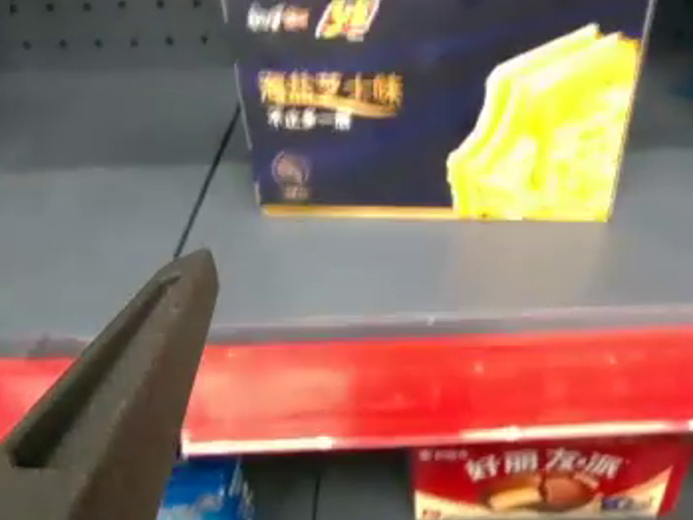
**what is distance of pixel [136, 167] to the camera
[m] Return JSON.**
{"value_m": 0.377}

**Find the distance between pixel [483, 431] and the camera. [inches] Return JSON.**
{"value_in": 10.1}

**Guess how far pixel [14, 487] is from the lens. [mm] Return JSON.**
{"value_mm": 76}

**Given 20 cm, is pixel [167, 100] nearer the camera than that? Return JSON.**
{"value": false}

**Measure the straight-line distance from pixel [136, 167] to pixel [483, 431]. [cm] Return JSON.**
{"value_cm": 24.1}

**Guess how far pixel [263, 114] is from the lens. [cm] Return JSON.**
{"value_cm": 29.4}

